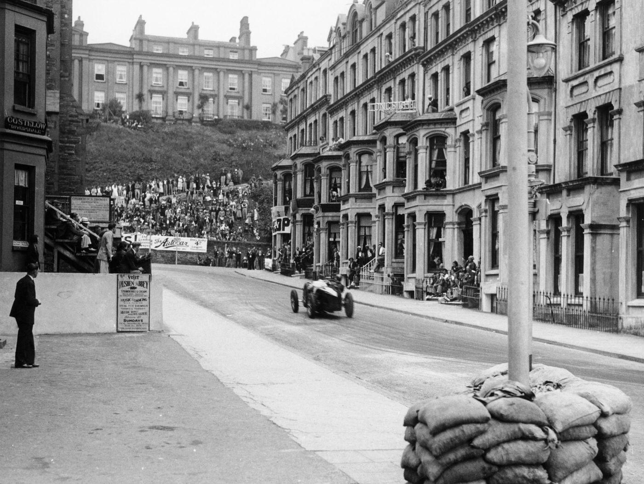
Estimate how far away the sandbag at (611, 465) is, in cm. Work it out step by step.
Endpoints: (597, 464), (626, 452)
Physical size ≈ 24.9 cm
Size in pixels = sqrt((626 - 597)^2 + (464 - 452)^2) = 31 px
Focal length ≈ 880 px
Depth = focal length * physical size / size in pixels = 880 * 24.9 / 31 = 706.8 cm
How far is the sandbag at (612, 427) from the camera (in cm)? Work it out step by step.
Endpoints: (594, 426), (630, 419)
Physical size ≈ 28.1 cm
Size in pixels = sqrt((630 - 594)^2 + (426 - 419)^2) = 37 px
Depth = focal length * physical size / size in pixels = 880 * 28.1 / 37 = 668.3 cm
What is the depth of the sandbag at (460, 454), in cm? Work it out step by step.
Endpoints: (439, 463), (482, 449)
Physical size ≈ 31.7 cm
Size in pixels = sqrt((482 - 439)^2 + (463 - 449)^2) = 45 px
Depth = focal length * physical size / size in pixels = 880 * 31.7 / 45 = 619.9 cm
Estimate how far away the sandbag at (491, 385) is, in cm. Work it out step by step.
Endpoints: (476, 394), (507, 374)
Physical size ≈ 30.0 cm
Size in pixels = sqrt((507 - 476)^2 + (394 - 374)^2) = 37 px
Depth = focal length * physical size / size in pixels = 880 * 30.0 / 37 = 713.5 cm
